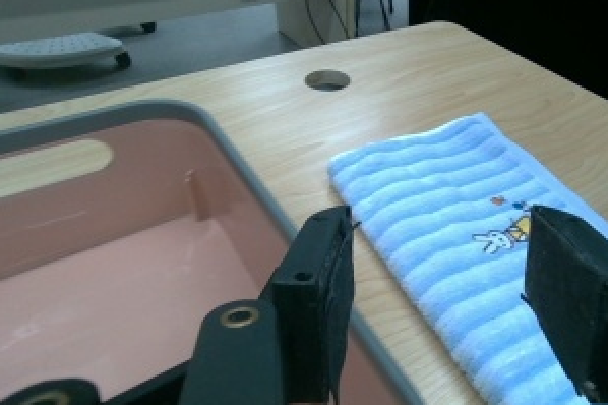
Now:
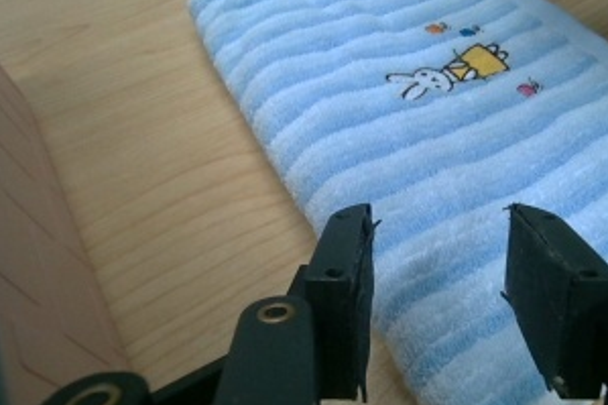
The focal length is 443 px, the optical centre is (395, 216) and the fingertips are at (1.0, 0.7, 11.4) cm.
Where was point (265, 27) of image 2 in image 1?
[389, 192]
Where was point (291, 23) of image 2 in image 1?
[405, 190]
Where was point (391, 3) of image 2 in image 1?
[465, 178]
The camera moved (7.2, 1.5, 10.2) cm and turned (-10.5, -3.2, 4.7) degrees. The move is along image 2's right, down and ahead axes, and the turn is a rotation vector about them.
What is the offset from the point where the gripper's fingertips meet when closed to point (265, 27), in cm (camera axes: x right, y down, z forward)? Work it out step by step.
In image 1: (389, 192)
Lens distortion: small
With the camera's turn undone = (389, 192) rotated by (10.5, 3.2, -4.7) degrees = (409, 108)
Parallax in x = 409 − 265 = 144 px
Pixels from centre = 409 − 395 = 14 px
Depth = (focal length × move right − pixels from centre × move ahead) / parallax = (443 × 7.2 − 14 × 10.2) / 144 = (3189.6 − 142.8) / 144 = 3046.8 / 144 = 21.2 cm
Right of the camera = (x − centre x) × depth / focal length = (265 − 395) × 21.2 / 443 = -6.2 cm
Down from the camera = (y − centre y) × depth / focal length = (27 − 216) × 21.2 / 443 = -9.0 cm
From the fingertips = (right, down, depth) − fingertips = (-6.2, -9.0, 21.2) − (1.0, 0.7, 11.4) = (-7.2, -9.7, 9.8) cm
Between the fingers? no
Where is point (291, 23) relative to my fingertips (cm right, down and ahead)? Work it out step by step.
In image 1: (405, 190)
Lens distortion: small
With the camera's turn undone = (405, 190) rotated by (10.5, 3.2, -4.7) degrees = (425, 105)
Parallax in x = 425 − 291 = 134 px
Pixels from centre = 425 − 395 = 30 px
Depth = (focal length × move right − pixels from centre × move ahead) / parallax = (443 × 7.2 − 30 × 10.2) / 134 = (3189.6 − 306) / 134 = 2883.6 / 134 = 21.5 cm
Right of the camera = (x − centre x) × depth / focal length = (291 − 395) × 21.5 / 443 = -5.0 cm
Down from the camera = (y − centre y) × depth / focal length = (23 − 216) × 21.5 / 443 = -9.4 cm
From the fingertips = (right, down, depth) − fingertips = (-5.0, -9.4, 21.5) − (1.0, 0.7, 11.4) = (-6.0, -10.1, 10.1) cm
Between the fingers? no
